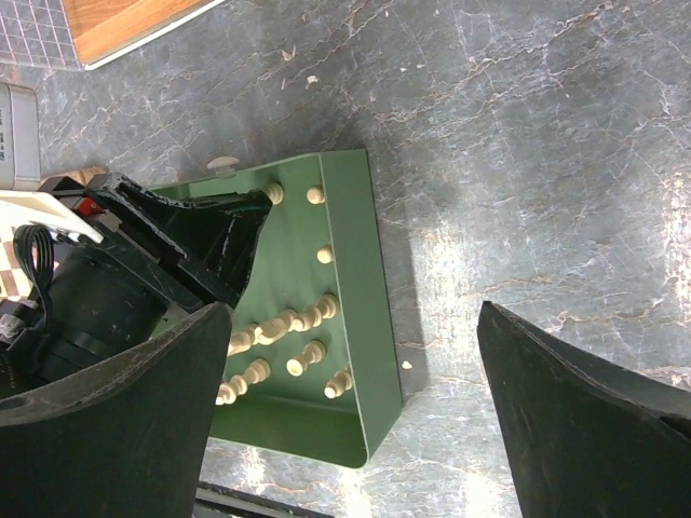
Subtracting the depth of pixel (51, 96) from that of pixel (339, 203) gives -17.9 cm.
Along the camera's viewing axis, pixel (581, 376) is 8.5 cm out.
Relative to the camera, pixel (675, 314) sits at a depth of 23.6 cm.
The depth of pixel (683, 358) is 23.9 cm.
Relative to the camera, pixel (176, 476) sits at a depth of 10.6 cm.
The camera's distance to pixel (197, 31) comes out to 34.3 cm.
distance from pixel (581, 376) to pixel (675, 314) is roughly 19.8 cm
